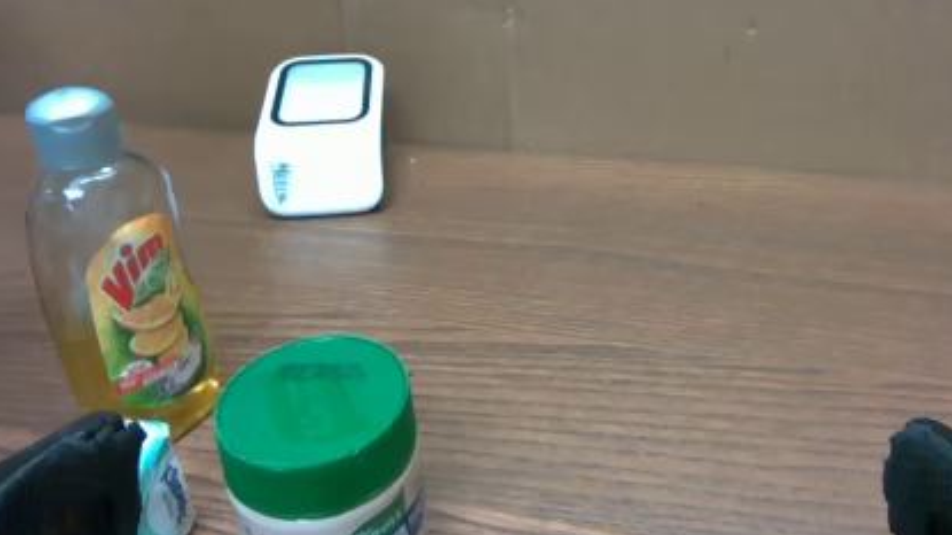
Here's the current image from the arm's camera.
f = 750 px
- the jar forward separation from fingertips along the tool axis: 11.9 cm
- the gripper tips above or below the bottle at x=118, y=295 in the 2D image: Below
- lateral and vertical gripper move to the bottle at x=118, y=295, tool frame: Left by 17.4 cm, down by 10.0 cm
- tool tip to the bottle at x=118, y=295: 27.5 cm
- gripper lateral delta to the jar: Left by 7.2 cm
